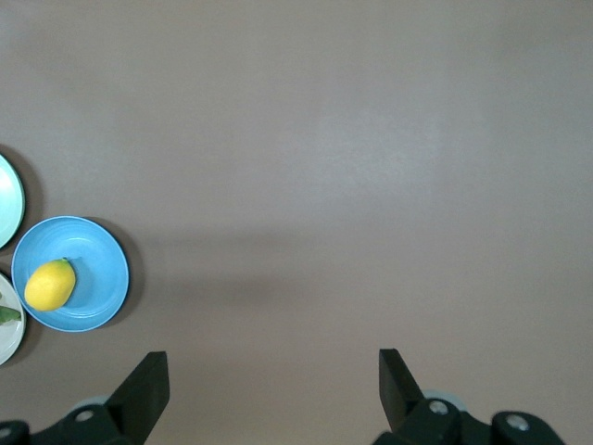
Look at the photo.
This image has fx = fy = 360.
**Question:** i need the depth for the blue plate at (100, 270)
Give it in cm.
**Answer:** 60.8

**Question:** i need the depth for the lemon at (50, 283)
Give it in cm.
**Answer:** 55.4

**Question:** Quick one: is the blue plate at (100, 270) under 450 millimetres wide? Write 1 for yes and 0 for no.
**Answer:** 1

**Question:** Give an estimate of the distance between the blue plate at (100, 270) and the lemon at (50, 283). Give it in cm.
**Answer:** 7.4

